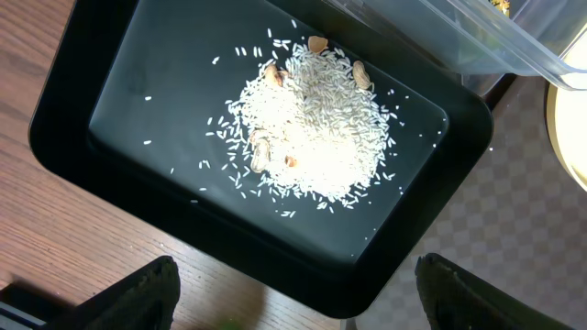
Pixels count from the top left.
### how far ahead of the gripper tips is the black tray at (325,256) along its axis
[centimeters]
12 centimeters

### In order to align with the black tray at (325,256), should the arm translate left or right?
right

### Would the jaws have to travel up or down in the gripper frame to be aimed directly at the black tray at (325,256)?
down

